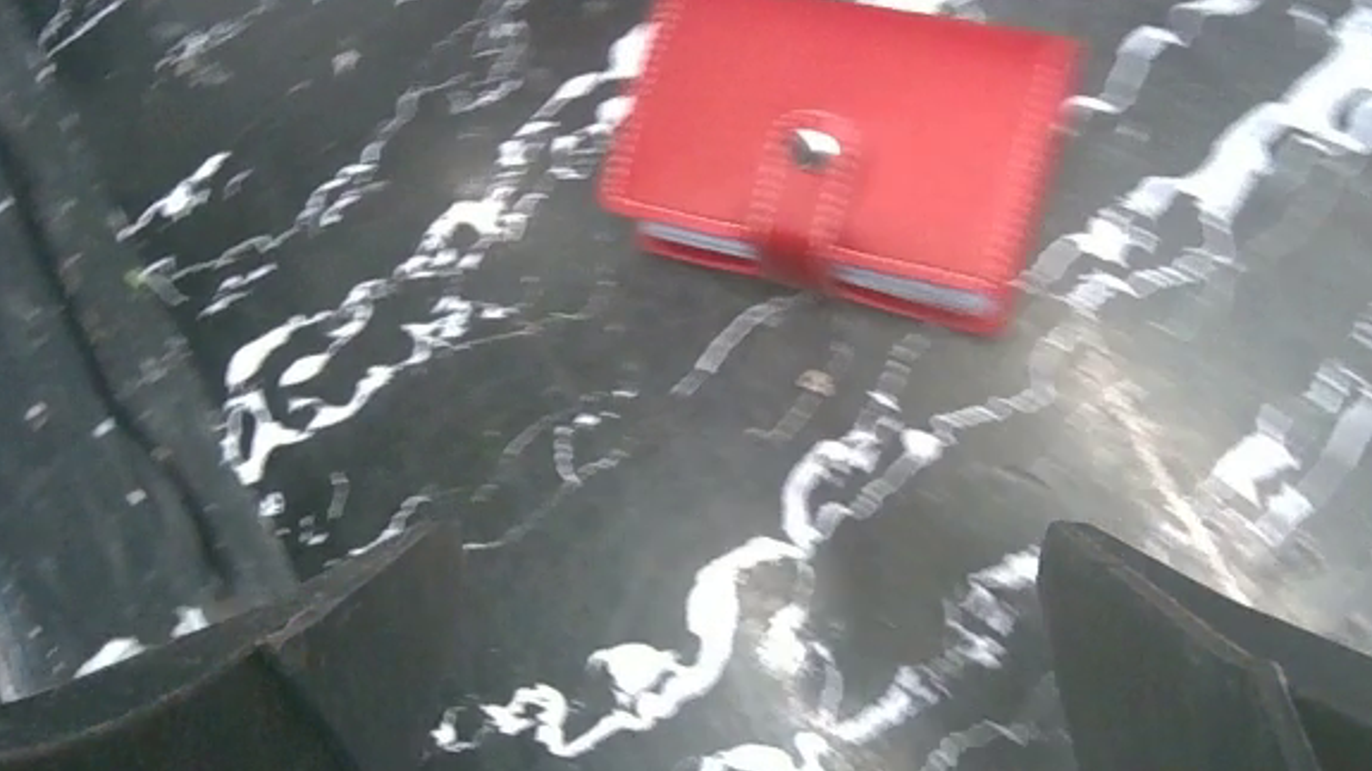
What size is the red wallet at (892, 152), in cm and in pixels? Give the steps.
Actual size ~ 10.3 cm
Endpoints: (636, 89), (1041, 190)
Size in pixels = sqrt((1041 - 636)**2 + (190 - 89)**2) = 417 px
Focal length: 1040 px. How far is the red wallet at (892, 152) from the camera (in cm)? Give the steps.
Depth = focal length * actual size / size in pixels = 1040 * 10.3 / 417 = 25.7 cm
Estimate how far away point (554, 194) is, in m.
0.302
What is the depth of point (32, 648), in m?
0.331
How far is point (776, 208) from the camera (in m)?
0.248
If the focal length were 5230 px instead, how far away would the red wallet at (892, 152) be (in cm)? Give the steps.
Depth = focal length * actual size / size in pixels = 5230 * 10.3 / 417 = 129.2 cm
